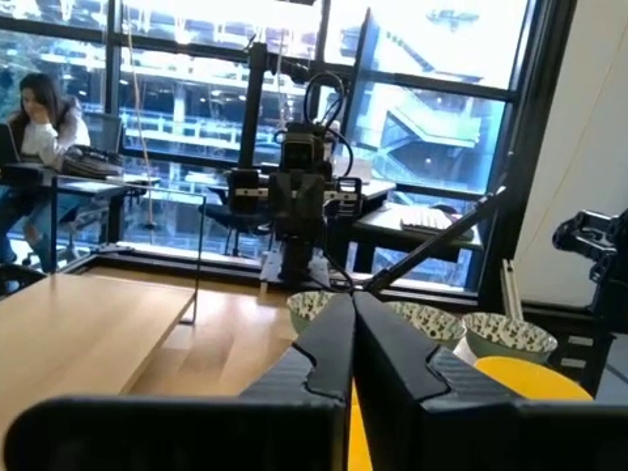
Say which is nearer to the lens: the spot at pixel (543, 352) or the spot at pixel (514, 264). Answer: spot at pixel (543, 352)
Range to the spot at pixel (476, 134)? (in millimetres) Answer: 3223
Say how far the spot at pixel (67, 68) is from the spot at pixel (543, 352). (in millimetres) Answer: 3382
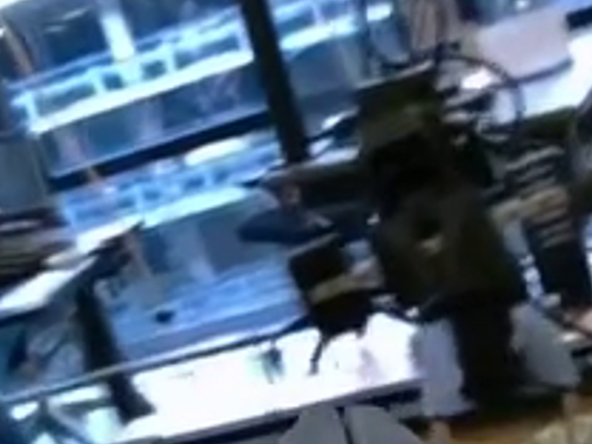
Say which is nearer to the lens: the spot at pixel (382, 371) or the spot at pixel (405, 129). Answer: spot at pixel (405, 129)
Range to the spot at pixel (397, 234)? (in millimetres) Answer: 594
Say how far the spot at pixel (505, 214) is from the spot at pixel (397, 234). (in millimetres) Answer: 70
